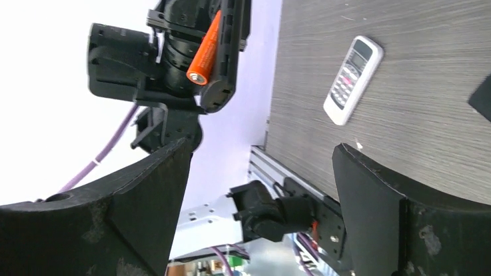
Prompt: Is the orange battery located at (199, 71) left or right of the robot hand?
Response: left

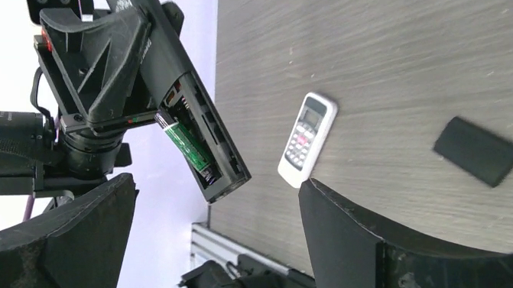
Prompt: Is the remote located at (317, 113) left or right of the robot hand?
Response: right

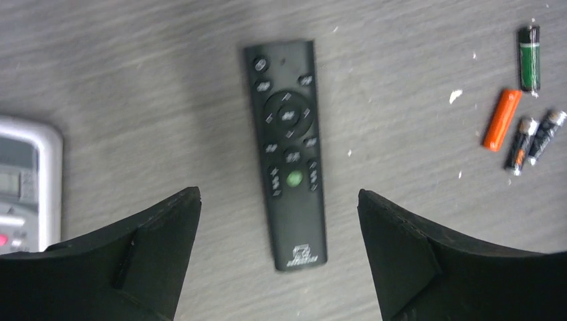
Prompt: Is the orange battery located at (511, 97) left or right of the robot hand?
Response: right

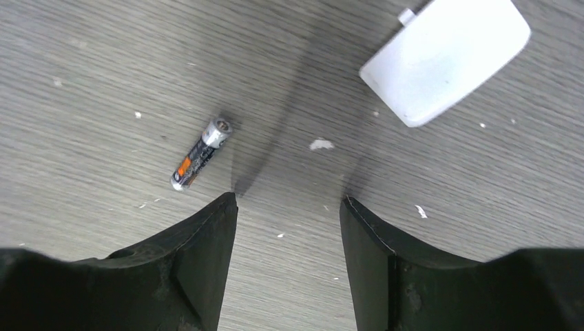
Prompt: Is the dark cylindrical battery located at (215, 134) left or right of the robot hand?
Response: left

